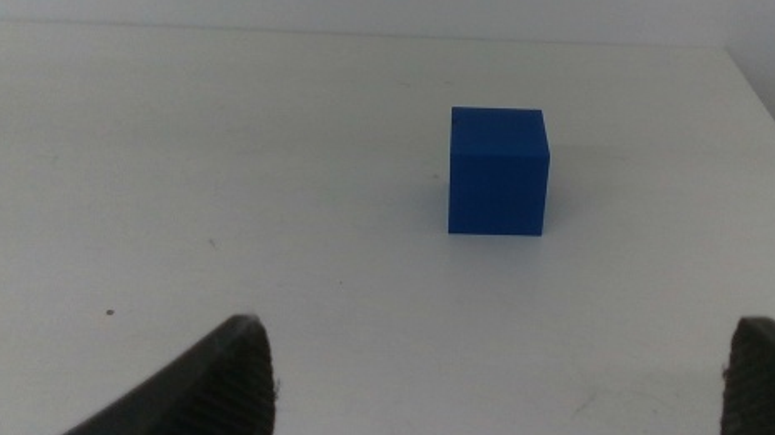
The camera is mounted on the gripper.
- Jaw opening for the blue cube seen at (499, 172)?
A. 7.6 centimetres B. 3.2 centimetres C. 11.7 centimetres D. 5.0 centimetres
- D
